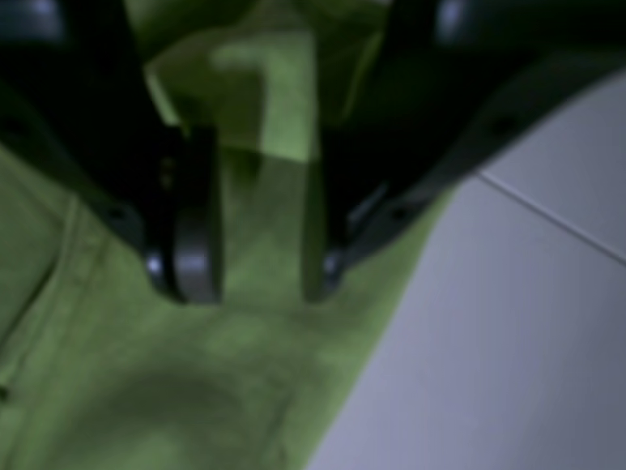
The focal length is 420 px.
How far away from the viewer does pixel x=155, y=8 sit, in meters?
0.141 meters
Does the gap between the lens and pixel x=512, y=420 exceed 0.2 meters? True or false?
false
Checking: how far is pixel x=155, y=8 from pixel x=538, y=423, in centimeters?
18.6 centimeters
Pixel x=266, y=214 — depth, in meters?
0.140 meters
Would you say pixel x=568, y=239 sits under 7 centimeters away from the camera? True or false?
false
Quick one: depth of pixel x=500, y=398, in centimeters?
14.8 centimeters
